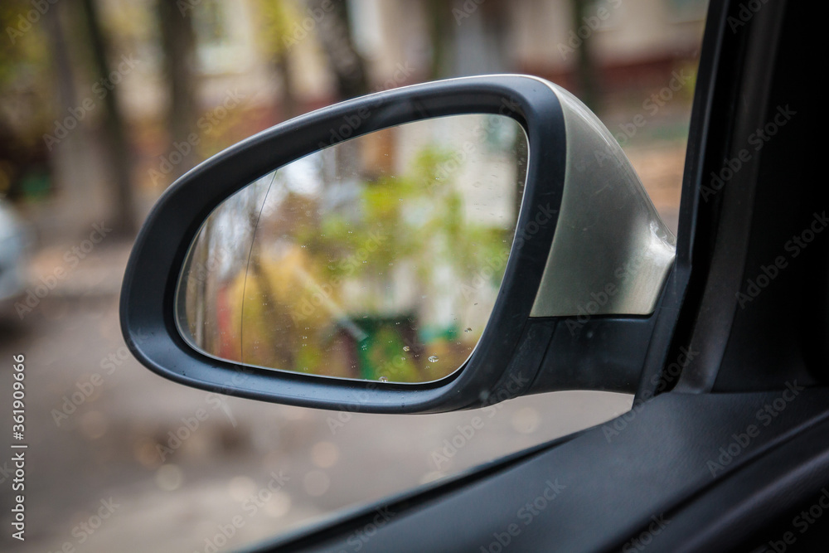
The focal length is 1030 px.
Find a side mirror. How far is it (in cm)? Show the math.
Location: (403, 254)
Endpoints: (125, 287), (664, 229)
Size in the image = √((664 - 125)² + (287 - 229)²) = 542 px
True size ≈ 24.8 cm
Depth = focal length × true size / size in the image = 1030 × 24.8 / 542 = 47.1 cm
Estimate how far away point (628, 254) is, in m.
0.428
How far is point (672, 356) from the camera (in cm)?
43.6
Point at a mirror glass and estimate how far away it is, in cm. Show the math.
Location: (362, 254)
Endpoints: (183, 333), (524, 179)
Size in the image = √((524 - 183)² + (333 - 179)²) = 374 px
True size ≈ 17.5 cm
Depth = focal length × true size / size in the image = 1030 × 17.5 / 374 = 48.2 cm
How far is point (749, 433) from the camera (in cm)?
41.9
